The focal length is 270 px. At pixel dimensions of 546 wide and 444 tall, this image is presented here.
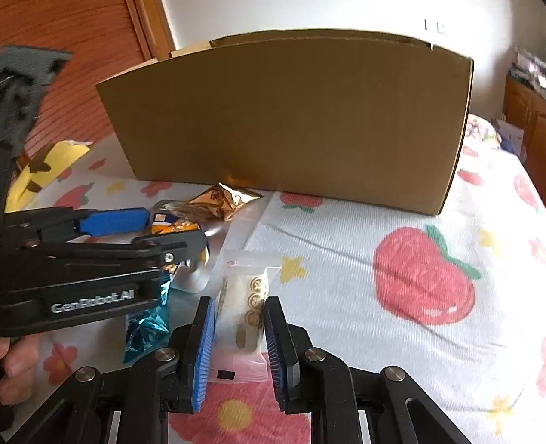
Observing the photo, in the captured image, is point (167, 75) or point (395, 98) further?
point (167, 75)

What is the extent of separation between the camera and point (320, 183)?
0.662 feet

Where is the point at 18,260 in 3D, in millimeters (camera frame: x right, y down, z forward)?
(-94, 13, 64)

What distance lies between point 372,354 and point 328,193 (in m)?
0.13

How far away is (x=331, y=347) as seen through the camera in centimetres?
12.2

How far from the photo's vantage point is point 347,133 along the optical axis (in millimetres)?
164

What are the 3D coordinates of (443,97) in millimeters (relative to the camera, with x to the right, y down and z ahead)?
(105, -74, 122)

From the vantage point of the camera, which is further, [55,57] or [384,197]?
[384,197]

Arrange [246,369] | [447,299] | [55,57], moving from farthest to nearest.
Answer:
[447,299], [246,369], [55,57]

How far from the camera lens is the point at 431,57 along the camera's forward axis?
109mm

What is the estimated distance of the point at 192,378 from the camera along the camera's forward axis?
6.7 centimetres

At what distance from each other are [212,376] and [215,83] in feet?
0.59

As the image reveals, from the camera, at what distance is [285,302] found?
145 mm

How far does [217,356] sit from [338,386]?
0.06m

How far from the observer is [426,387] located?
9.7cm

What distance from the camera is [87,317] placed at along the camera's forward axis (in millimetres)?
75

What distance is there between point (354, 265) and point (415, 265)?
0.140 feet

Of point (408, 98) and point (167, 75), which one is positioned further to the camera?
point (167, 75)

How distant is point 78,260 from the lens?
81 mm

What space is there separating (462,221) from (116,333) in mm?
265

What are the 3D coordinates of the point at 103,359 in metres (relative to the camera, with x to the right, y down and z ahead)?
(-0.099, 0.082, 0.119)

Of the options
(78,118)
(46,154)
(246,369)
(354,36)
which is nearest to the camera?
(246,369)

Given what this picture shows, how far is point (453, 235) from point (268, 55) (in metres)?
0.18
